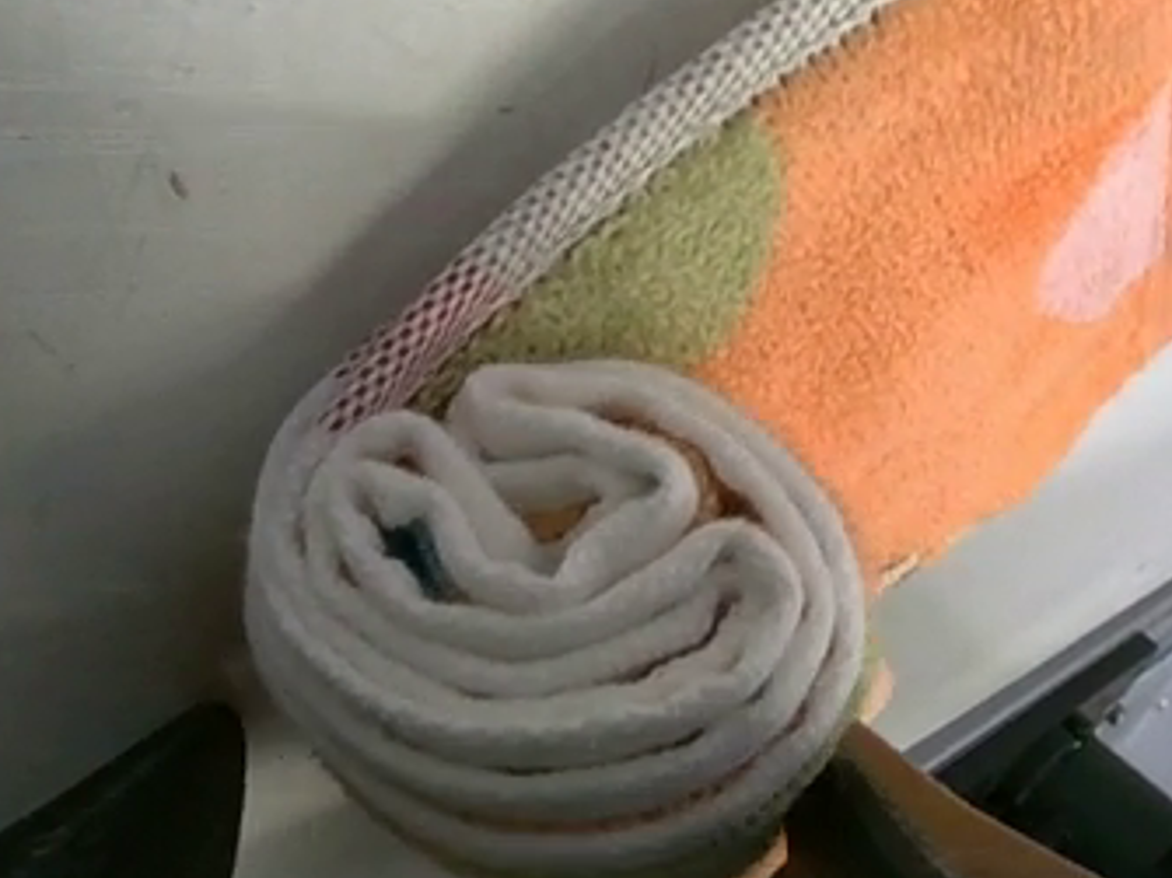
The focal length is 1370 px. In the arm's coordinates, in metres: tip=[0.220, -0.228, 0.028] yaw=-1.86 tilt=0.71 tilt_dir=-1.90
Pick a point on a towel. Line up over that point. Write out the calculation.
Towel: at (907, 222)
Where the gripper would land: (400, 596)
Error right in the picture ≈ 0.050 m
Error up in the picture ≈ 0.043 m
Picture right, in the arm's axes = (cos(yaw), sin(yaw)) = (cos(-1.86), sin(-1.86)) = (-0.285, -0.958)
Picture up, in the arm's axes = (-sin(yaw), cos(yaw)) = (0.958, -0.285)
Move = error right · picture right + error up · picture up = 0.050 · (-0.285, -0.958) + 0.043 · (0.958, -0.285) = (0.027, -0.060) m
New position = tip + move = (0.220, -0.228) + (0.027, -0.060) = (0.247, -0.288) m
Length of the move = √(0.027² + (-0.060)²) = 0.066 m
Lined up before the move (within 0.02 m)? 0.066 ≥ 0.02, so no
